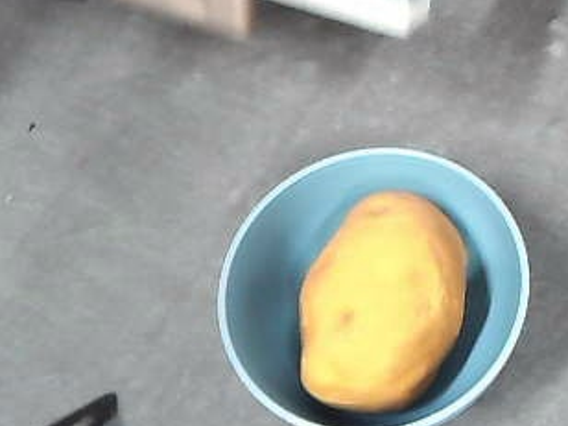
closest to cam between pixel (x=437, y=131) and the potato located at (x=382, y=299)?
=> the potato located at (x=382, y=299)
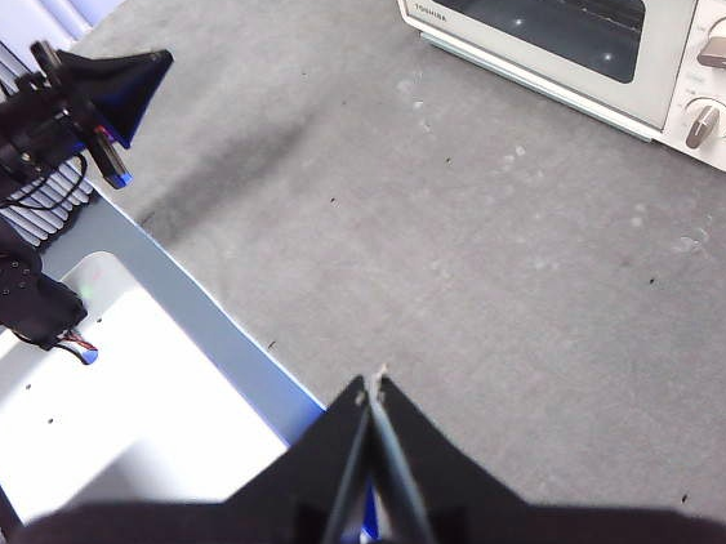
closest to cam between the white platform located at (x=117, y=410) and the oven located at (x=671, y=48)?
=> the oven
